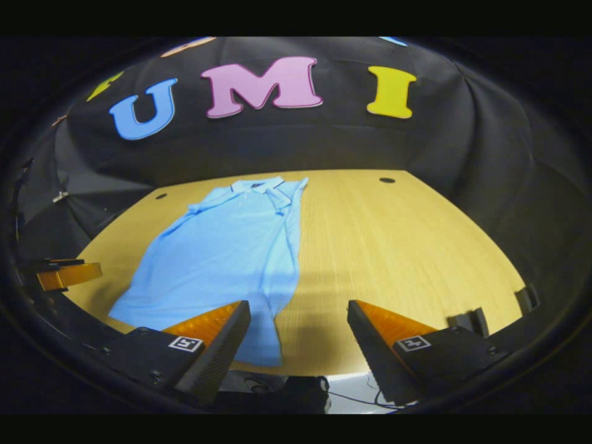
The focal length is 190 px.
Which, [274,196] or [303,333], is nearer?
[303,333]

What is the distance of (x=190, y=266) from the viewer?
0.936ft

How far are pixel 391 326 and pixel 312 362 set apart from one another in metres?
0.12

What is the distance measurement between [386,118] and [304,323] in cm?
73.6

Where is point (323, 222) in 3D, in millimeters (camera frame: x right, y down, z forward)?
(58, 2, 399)

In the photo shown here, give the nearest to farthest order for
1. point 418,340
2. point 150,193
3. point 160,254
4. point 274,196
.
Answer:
point 418,340
point 160,254
point 274,196
point 150,193

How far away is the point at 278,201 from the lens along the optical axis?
49.5cm

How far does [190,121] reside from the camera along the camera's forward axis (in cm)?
49.7

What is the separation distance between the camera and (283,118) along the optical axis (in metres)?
0.55

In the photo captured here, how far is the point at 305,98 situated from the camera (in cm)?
47.5

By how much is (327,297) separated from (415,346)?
0.618 feet

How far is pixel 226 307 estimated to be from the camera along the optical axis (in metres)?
0.12

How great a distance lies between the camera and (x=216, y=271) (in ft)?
0.91

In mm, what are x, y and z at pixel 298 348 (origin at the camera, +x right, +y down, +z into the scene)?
(2, 161, 163)

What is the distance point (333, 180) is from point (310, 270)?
432mm

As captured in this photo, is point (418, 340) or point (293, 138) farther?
point (293, 138)

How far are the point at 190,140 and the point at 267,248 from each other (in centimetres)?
61.3

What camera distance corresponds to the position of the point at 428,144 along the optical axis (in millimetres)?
556

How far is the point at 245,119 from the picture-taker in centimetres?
53.4

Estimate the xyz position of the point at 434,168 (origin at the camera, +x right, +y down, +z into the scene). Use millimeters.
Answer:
(616, -295, 614)

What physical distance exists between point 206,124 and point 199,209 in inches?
15.04

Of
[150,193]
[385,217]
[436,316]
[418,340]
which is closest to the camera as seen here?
[418,340]

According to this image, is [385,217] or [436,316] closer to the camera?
[436,316]
